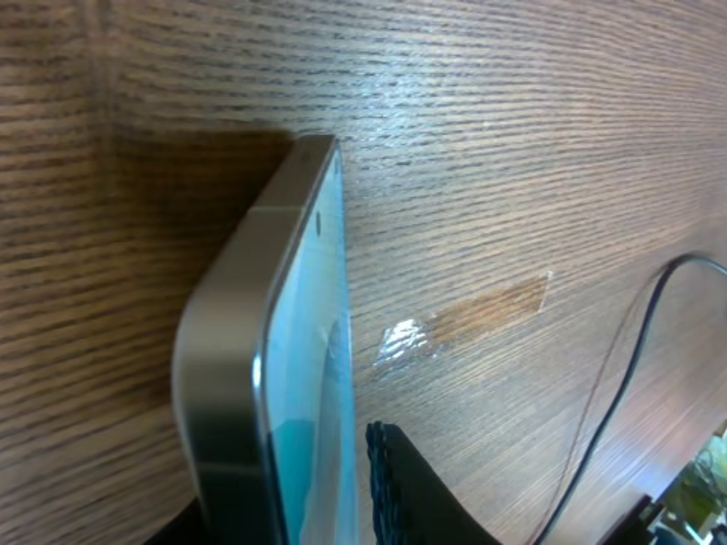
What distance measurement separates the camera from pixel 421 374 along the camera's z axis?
0.157 meters

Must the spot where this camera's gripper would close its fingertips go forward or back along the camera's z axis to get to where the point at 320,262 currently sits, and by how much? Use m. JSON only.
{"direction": "back", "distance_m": 0.022}

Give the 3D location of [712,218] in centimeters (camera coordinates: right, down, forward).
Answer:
(21.8, -3.4, 31.6)

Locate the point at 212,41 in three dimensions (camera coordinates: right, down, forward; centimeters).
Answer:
(-2.5, -3.8, 8.0)

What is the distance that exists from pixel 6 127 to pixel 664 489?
30.23 inches

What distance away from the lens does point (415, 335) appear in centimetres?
14.7

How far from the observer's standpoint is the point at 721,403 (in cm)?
67.8

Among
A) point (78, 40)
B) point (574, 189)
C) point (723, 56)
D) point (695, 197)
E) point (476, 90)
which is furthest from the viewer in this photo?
point (695, 197)

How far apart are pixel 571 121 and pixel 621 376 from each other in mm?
207

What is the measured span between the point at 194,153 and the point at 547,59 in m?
0.108

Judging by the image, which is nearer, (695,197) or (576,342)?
(576,342)

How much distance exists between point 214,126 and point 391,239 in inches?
2.18

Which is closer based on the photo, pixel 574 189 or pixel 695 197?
pixel 574 189

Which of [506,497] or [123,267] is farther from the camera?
[506,497]

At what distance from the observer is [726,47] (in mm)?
229

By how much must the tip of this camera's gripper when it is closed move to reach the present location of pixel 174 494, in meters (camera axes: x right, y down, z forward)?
(-0.036, 0.016, 0.012)

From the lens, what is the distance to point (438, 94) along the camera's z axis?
0.388ft

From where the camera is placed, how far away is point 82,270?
78 mm

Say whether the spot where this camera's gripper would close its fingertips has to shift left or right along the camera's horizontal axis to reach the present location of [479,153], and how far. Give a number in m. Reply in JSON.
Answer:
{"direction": "right", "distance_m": 0.038}

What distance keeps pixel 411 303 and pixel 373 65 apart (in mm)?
65

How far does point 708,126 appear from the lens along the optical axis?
0.249 meters

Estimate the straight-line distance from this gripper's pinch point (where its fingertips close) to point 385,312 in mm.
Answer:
47

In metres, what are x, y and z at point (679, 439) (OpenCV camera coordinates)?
(0.351, 0.186, 0.562)

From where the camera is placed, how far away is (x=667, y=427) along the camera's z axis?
484 millimetres

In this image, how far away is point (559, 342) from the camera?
0.734ft

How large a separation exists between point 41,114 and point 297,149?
41mm

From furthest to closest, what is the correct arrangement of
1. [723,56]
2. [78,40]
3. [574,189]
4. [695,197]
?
[695,197], [723,56], [574,189], [78,40]
